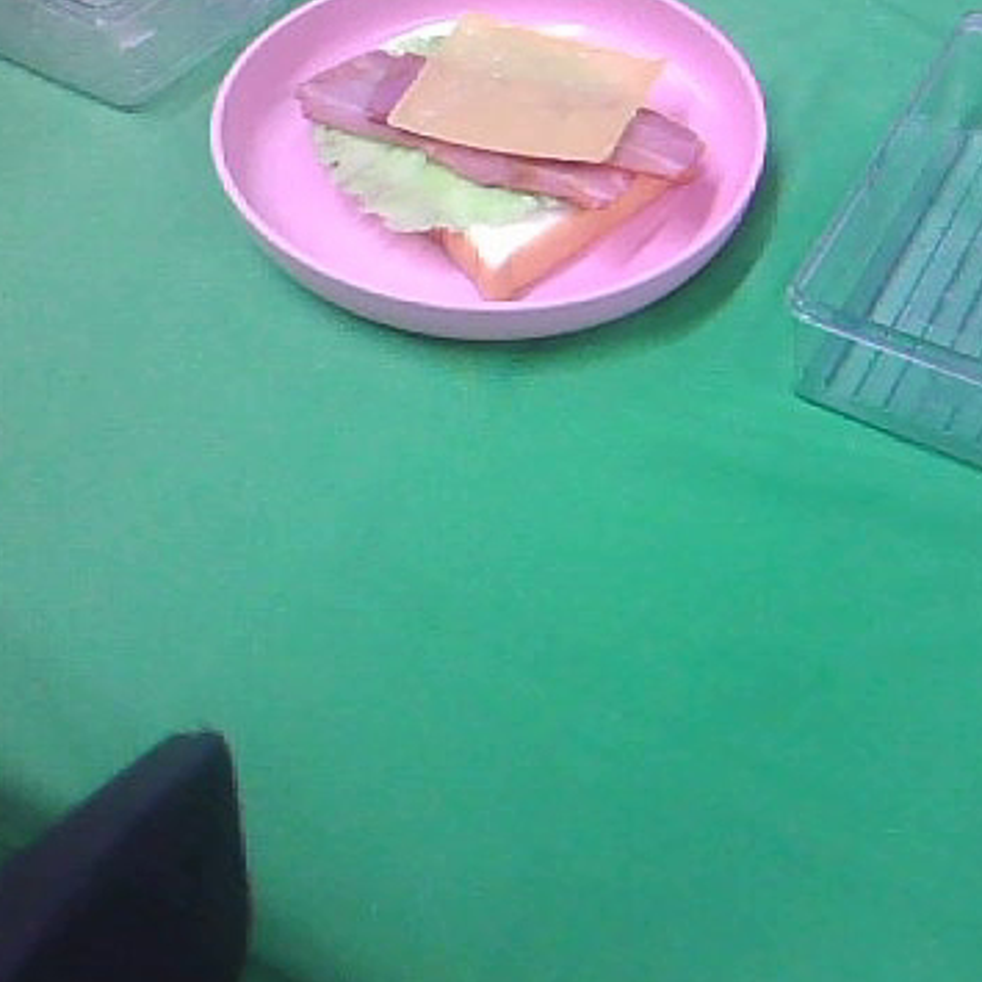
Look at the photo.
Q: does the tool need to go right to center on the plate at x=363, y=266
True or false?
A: false
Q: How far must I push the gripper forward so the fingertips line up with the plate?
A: I'd say 385 mm.
